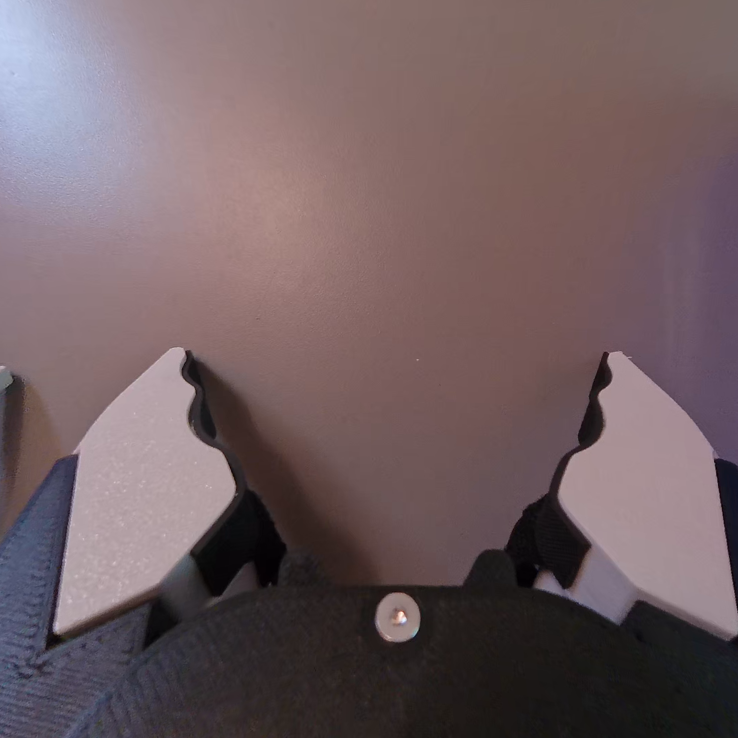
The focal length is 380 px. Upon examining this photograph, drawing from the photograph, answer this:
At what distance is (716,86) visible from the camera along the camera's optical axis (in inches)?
5.49

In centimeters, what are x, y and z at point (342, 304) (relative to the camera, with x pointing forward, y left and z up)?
(13.8, 0.9, 2.4)

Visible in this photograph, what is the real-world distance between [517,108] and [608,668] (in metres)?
0.175

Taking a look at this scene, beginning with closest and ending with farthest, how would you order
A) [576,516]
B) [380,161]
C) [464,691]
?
[464,691], [576,516], [380,161]

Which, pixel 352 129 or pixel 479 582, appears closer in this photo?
pixel 479 582

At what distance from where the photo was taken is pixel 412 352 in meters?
0.134

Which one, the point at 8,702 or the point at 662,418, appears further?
the point at 662,418

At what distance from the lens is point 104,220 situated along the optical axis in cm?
14.8

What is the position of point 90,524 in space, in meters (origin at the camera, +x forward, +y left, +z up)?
(0.070, 0.048, -0.027)

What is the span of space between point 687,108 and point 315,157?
151 millimetres

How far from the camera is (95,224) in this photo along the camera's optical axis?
0.148 m

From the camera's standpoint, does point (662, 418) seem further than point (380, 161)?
No

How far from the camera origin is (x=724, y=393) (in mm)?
124

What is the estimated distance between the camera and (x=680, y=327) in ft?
0.422

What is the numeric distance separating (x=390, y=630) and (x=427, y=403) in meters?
0.084

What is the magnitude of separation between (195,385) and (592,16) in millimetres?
211

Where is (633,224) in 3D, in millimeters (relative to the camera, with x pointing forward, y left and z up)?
(135, -101, 55)

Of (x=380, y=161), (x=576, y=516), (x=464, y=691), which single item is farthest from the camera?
(x=380, y=161)

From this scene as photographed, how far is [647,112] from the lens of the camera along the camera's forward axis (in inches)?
5.51

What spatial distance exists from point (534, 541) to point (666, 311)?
0.312ft

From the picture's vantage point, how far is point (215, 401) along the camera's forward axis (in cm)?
13.7

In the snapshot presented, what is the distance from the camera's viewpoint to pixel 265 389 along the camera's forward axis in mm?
136

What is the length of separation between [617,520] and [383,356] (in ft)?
0.283
